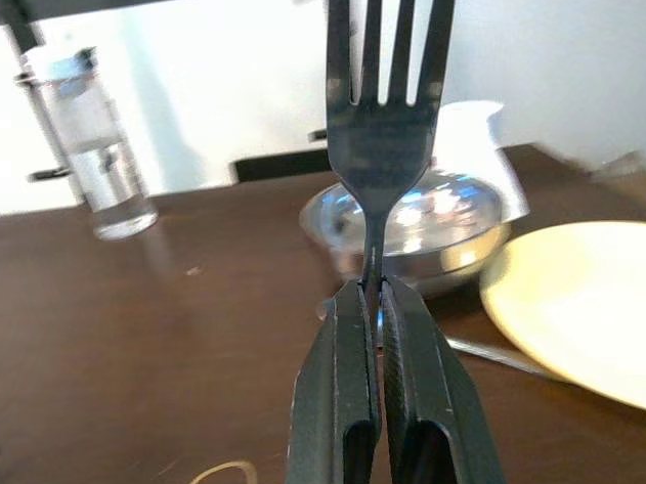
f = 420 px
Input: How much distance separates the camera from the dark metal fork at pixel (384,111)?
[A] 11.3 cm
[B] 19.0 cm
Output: A
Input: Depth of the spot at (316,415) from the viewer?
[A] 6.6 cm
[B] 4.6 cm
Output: A
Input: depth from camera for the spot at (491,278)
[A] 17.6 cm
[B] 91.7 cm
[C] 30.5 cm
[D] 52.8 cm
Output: C
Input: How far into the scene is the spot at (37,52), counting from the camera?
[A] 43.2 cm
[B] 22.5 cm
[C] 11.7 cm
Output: A
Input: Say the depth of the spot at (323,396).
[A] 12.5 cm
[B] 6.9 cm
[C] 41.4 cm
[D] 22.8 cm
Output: B
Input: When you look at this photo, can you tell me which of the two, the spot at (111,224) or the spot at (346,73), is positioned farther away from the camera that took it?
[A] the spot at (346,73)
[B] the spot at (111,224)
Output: B
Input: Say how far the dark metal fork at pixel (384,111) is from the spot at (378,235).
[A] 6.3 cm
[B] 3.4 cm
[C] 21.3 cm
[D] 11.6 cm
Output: B
